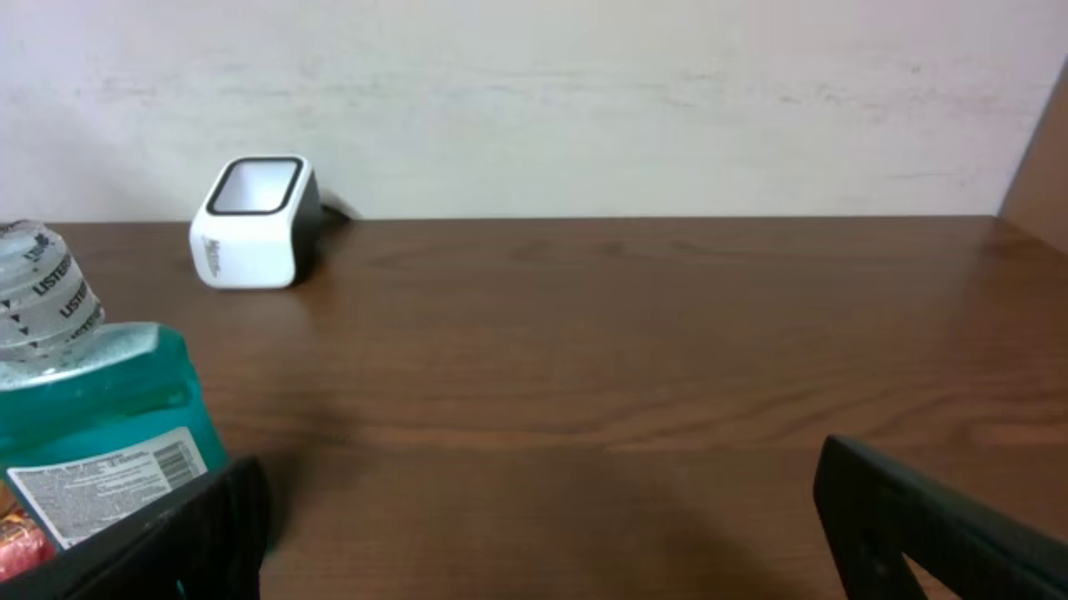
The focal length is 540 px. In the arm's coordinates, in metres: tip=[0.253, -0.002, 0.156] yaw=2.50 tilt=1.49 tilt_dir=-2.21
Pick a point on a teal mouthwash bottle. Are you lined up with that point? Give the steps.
Teal mouthwash bottle: pixel (109, 439)
Spot straight below the gripper: below the image
Offset right in the image: about -0.148 m
Offset up in the image: about 0.073 m
Image right, in the arm's axes = (cos(yaw), sin(yaw)) = (cos(2.50), sin(2.50)) = (-0.801, 0.598)
Image up, in the arm's axes = (-sin(yaw), cos(yaw)) = (-0.598, -0.801)
Move = offset right * image right + offset up * image up = -0.148 * (-0.801, 0.598) + 0.073 * (-0.598, -0.801) = (0.075, -0.147) m
Goal = tip + move = (0.253, -0.002) + (0.075, -0.147) = (0.328, -0.149) m
Distance to move = sqrt(0.075^2 + (-0.147)^2) = 0.165 m
Lined up (within 0.02 m)? 0.165 >= 0.02, so no
